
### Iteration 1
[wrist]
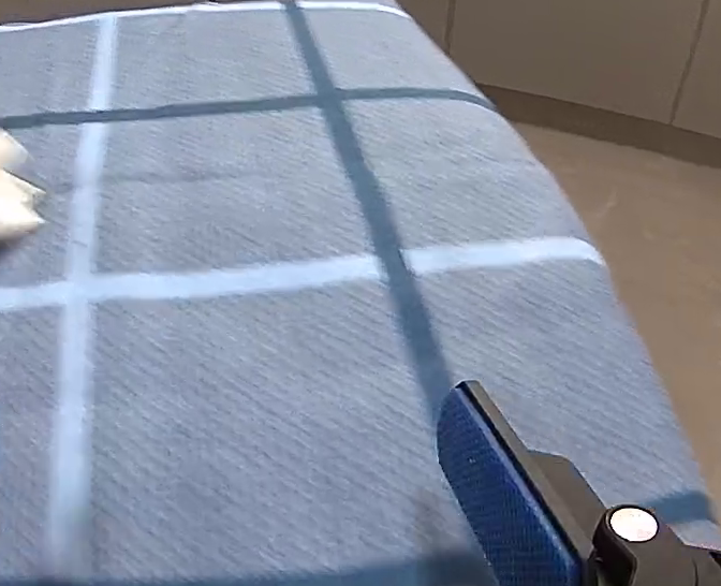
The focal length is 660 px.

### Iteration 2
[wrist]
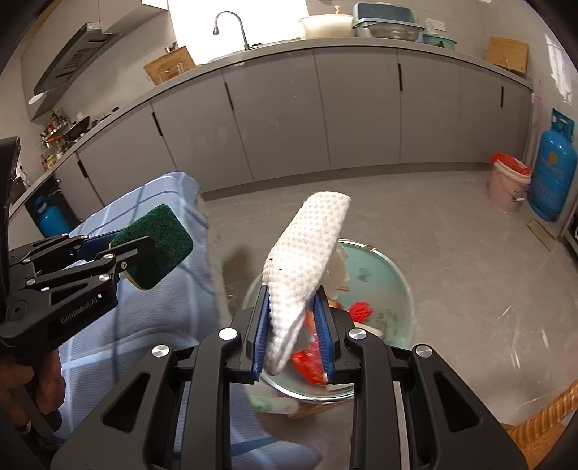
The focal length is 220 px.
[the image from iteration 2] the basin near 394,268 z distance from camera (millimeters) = 265
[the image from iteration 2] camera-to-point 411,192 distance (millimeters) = 1026
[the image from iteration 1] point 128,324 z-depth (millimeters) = 199
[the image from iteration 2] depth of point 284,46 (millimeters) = 705
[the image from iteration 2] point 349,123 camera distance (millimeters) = 969
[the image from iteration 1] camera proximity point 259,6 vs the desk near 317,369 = desk near 317,369
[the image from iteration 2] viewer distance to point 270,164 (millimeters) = 1138
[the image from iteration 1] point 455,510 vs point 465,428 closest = point 465,428
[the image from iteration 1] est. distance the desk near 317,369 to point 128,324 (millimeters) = 61
